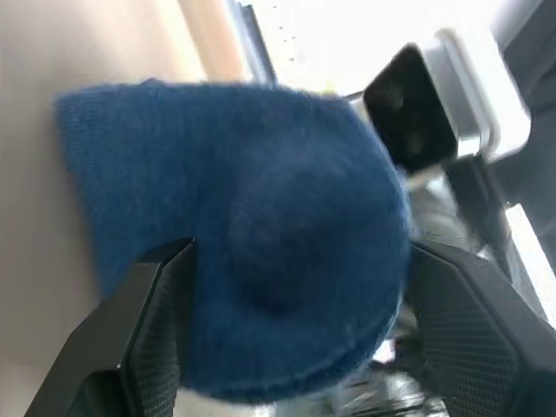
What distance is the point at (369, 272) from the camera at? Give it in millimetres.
93 millimetres

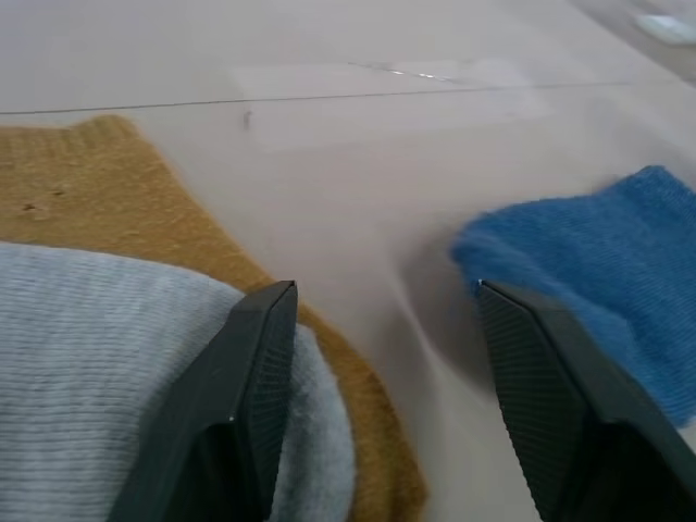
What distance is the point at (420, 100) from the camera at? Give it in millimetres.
201 millimetres

